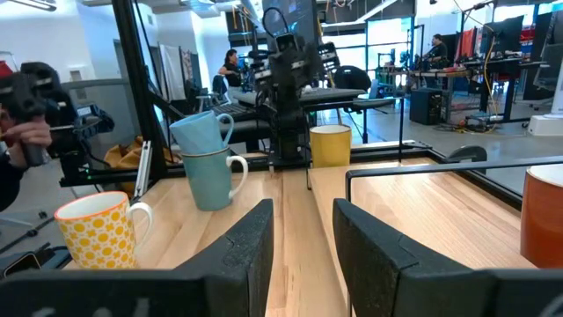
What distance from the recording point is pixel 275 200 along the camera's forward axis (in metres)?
0.59

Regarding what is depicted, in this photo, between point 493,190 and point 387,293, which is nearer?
point 387,293

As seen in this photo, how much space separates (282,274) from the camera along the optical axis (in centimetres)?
38.2

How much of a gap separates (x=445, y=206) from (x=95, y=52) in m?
5.37

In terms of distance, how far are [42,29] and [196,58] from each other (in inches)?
90.51

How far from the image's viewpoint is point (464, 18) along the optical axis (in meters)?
4.47

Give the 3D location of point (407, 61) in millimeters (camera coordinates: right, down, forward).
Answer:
(2253, -1734, 4981)

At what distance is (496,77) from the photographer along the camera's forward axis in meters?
4.08

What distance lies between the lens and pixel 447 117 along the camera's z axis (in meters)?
4.56

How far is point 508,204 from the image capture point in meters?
0.49

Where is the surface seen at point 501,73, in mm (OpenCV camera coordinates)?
(3142, -1223, 3994)

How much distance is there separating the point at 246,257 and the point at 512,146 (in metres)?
4.27

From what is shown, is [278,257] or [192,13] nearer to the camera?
[278,257]

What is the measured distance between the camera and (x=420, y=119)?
15.714 ft

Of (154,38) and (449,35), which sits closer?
(449,35)

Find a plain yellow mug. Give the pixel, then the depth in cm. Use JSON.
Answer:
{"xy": [330, 144], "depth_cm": 65.2}

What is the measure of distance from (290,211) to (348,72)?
2204mm

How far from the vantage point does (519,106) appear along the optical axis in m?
4.57
